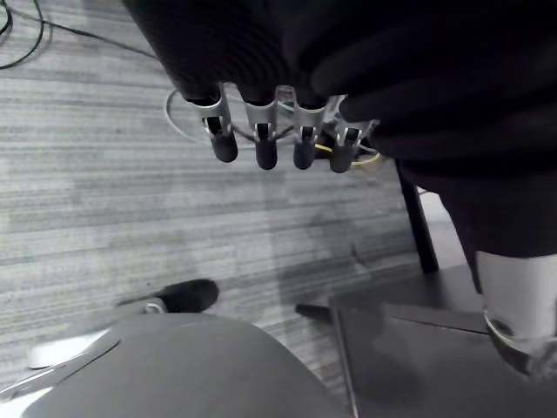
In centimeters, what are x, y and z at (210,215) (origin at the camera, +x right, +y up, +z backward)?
(-17.7, 0.3, -60.8)

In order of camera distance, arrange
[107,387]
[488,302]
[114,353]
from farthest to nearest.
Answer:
[114,353] > [107,387] > [488,302]

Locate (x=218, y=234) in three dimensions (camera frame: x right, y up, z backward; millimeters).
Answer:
(-158, -41, -605)

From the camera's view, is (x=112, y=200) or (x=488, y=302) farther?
(x=112, y=200)

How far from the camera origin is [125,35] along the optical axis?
0.63 m

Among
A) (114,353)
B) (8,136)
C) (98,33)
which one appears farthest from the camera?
(98,33)

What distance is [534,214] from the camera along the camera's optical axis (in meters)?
0.05

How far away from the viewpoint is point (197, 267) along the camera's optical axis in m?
0.57

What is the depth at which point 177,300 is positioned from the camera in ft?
1.78

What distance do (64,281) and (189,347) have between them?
1.627 feet

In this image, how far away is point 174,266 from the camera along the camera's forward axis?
55.4 centimetres

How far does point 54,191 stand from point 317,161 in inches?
23.53

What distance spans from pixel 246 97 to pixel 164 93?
659 mm

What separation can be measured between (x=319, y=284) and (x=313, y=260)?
0.06 meters

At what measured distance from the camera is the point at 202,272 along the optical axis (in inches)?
22.56

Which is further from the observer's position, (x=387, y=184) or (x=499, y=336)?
(x=387, y=184)

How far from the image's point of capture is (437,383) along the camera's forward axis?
0.796ft

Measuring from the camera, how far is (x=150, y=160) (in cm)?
58.7

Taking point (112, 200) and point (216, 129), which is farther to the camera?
point (112, 200)

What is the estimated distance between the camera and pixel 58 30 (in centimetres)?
57.0

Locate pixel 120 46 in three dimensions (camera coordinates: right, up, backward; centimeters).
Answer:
(-39.2, 40.1, -61.8)

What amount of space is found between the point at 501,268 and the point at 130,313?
0.29m

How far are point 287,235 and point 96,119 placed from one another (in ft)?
1.62
